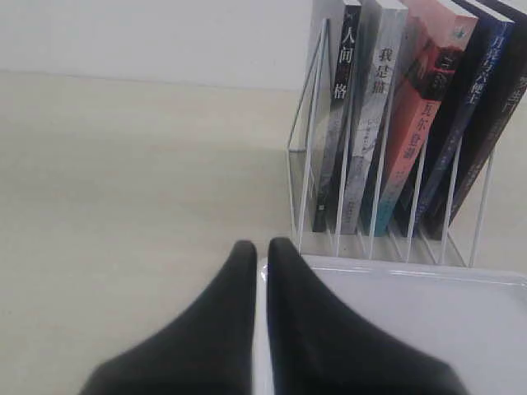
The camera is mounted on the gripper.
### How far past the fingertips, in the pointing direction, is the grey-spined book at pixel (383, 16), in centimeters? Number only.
19.7

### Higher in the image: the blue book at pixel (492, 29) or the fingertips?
the blue book at pixel (492, 29)

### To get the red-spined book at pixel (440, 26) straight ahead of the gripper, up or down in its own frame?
up

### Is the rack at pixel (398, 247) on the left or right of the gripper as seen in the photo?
right

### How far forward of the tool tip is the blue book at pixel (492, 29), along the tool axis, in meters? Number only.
0.201

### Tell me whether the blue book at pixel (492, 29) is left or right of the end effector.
right

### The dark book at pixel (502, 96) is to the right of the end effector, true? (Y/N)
Y

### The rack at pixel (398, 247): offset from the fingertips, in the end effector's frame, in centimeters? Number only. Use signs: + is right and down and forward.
[12.7, 12.3, 23.6]

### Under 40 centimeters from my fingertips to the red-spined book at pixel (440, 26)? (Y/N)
Y

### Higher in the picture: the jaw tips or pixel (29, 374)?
the jaw tips

